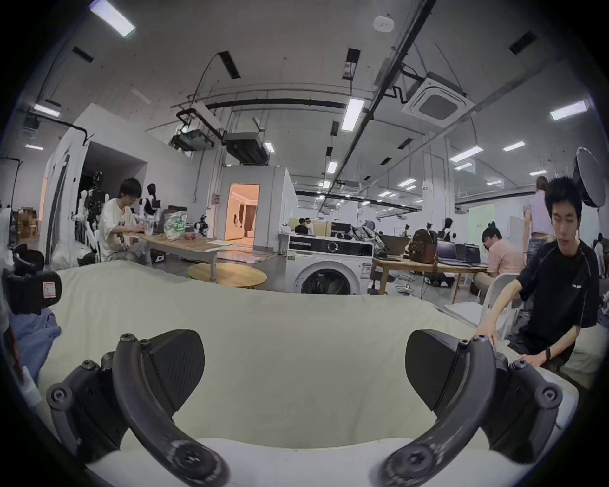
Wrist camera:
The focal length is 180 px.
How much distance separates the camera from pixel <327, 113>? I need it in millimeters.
5324 millimeters.

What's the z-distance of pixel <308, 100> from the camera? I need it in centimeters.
304.4 centimeters.

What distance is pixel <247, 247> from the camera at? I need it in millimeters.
6463 millimeters.

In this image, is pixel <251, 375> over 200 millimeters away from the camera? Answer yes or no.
Yes.

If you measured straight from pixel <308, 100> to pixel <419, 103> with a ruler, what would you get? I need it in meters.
2.230 meters.

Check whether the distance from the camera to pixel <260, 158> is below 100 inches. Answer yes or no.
No.

